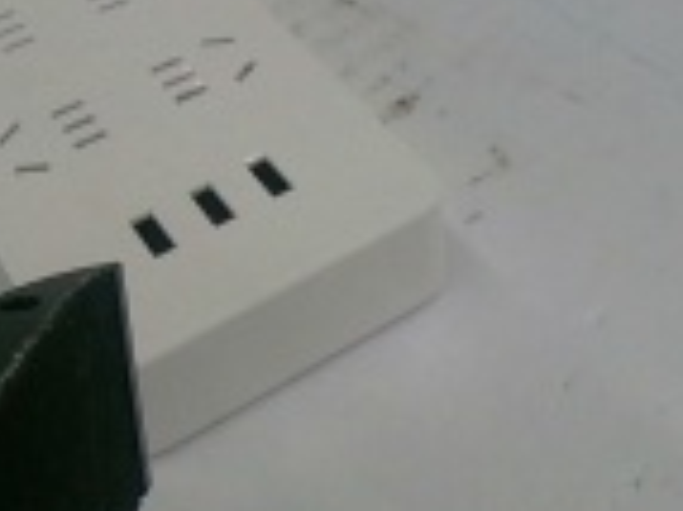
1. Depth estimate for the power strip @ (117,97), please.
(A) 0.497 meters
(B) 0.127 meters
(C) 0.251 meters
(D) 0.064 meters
C
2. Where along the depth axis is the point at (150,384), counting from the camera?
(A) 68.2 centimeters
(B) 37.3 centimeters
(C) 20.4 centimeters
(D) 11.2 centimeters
C
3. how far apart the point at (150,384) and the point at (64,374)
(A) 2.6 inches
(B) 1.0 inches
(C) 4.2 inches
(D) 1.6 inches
C
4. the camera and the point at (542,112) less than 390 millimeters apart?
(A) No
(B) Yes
B
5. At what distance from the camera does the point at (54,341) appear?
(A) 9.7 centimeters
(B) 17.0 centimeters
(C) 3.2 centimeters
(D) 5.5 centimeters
A
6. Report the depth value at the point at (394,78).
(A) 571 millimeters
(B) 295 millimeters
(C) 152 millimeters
B
